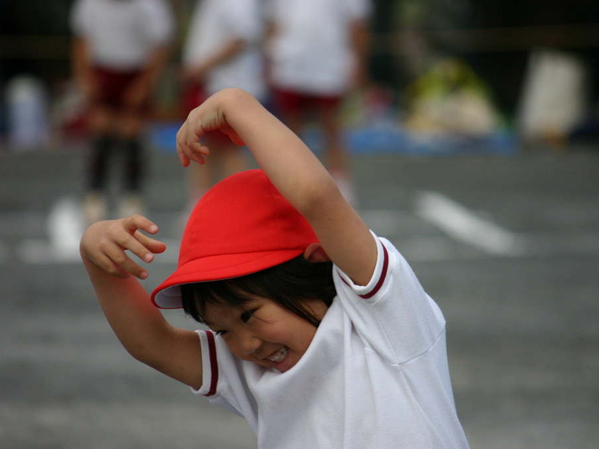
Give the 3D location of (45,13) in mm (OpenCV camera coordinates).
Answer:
(-3568, -2963, 25348)

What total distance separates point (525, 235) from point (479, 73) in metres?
12.4

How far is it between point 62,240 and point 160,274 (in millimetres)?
2150

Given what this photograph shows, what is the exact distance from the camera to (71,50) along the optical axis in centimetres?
2543

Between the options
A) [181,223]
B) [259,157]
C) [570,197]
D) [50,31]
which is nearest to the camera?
[259,157]

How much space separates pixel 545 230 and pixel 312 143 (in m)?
9.14

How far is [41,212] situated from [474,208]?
345 centimetres

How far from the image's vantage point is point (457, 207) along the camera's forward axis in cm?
1471

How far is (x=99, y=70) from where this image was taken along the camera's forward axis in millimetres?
13096

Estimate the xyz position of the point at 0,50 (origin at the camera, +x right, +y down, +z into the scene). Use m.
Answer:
(-4.10, -2.40, 24.83)

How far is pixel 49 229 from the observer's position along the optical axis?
13.0m

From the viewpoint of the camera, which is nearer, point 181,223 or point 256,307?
point 256,307

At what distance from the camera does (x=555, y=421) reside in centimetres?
638

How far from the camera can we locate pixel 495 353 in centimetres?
773

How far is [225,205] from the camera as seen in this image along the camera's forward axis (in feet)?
10.7

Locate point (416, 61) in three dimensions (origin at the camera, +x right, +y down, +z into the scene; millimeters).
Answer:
(1578, -2206, 24436)

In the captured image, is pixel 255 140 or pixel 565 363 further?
pixel 565 363

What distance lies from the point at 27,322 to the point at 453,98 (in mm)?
12935

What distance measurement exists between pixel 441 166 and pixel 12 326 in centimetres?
1099

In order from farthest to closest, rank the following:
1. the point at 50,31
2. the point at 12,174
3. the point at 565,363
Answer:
the point at 50,31
the point at 12,174
the point at 565,363

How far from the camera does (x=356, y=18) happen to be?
13.3 m

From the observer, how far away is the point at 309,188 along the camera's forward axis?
304 cm

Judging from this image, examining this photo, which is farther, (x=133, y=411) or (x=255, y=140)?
(x=133, y=411)
